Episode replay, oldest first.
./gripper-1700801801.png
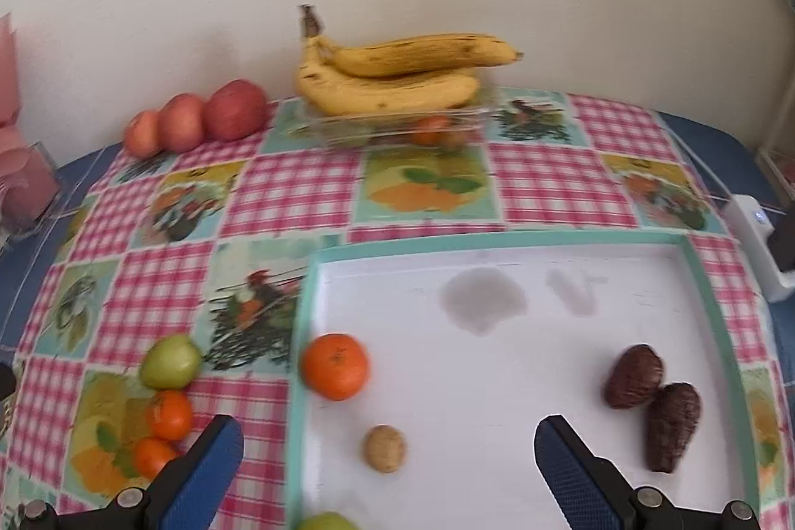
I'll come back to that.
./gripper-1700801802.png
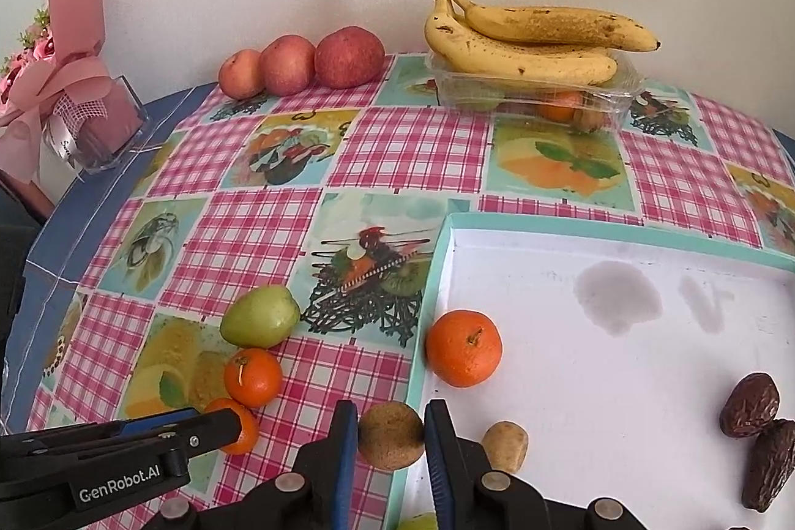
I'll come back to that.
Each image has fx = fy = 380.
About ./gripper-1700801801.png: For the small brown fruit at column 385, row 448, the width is 24 millimetres.
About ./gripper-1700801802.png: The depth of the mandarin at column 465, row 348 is 175 millimetres.
